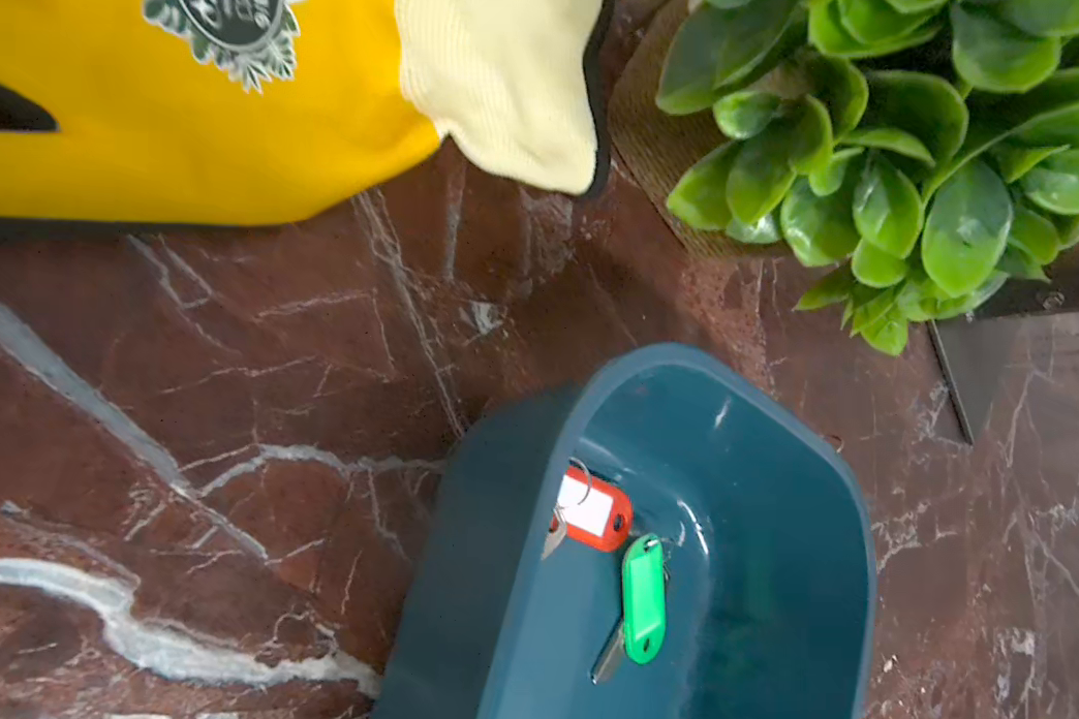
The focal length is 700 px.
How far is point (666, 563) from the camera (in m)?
0.269
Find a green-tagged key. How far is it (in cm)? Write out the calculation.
Location: (647, 550)
Opposite edges: (643, 535), (643, 663)
Span in pixels = 663 - 535 = 128 px
True span ~ 4.8 cm
Distance = focal length * true span / span in pixels = 700 * 4.8 / 128 = 26.2 cm
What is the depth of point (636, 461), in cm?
25.6
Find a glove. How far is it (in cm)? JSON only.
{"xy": [234, 25], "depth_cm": 15.6}
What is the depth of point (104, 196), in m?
0.146
